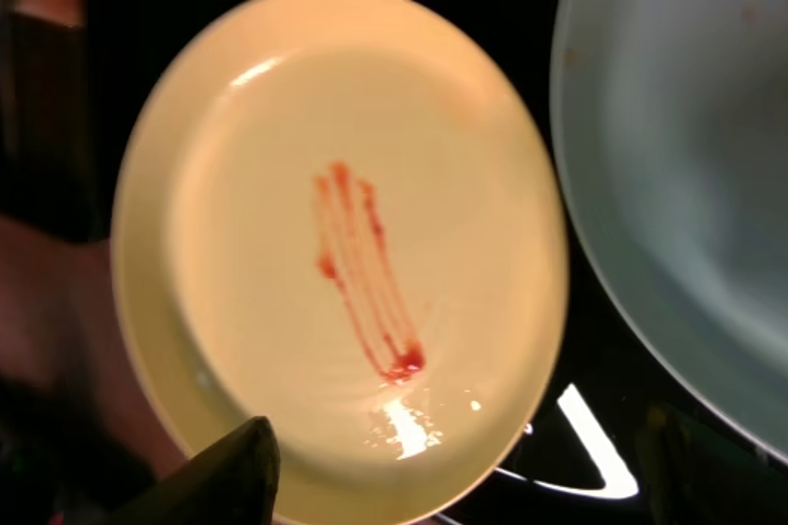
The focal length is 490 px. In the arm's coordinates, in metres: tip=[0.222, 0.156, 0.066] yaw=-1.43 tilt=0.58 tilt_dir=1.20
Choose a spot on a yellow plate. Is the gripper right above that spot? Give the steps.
Yellow plate: pixel (341, 273)
Spot straight below the gripper: (543, 362)
Offset right in the image ~ -0.083 m
Offset up in the image ~ 0.018 m
Image right, in the arm's axes = (cos(yaw), sin(yaw)) = (cos(-1.43), sin(-1.43)) = (0.140, -0.990)
Image up, in the arm's axes = (-sin(yaw), cos(yaw)) = (0.990, 0.140)
Move = offset right * image right + offset up * image up = -0.083 * (0.140, -0.990) + 0.018 * (0.990, 0.140) = (0.006, 0.085) m
New position = tip + move = (0.222, 0.156) + (0.006, 0.085) = (0.228, 0.241) m
Length of the move = sqrt(0.006**2 + 0.085**2) = 0.085 m
Lined up (within 0.02 m)? 0.085 >= 0.02, so no
